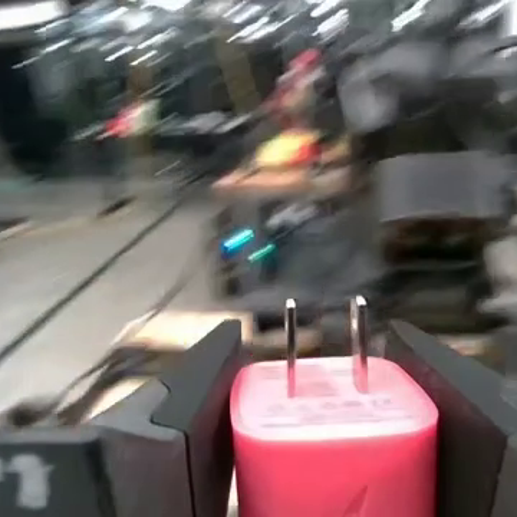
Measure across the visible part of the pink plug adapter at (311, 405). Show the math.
Physical size: about 3.4 cm
Edges: (231, 405), (435, 405)
Size in the image = 435 - 231 = 204 px
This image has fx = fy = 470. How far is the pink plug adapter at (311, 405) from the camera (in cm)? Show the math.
Distance = focal length * physical size / size in the image = 470 * 3.4 / 204 = 7.8 cm
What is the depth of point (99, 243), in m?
3.902
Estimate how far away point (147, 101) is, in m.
4.565
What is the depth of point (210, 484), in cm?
7.7
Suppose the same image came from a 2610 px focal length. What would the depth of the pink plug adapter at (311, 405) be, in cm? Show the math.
Distance = focal length * physical size / size in the image = 2610 * 3.4 / 204 = 43.5 cm
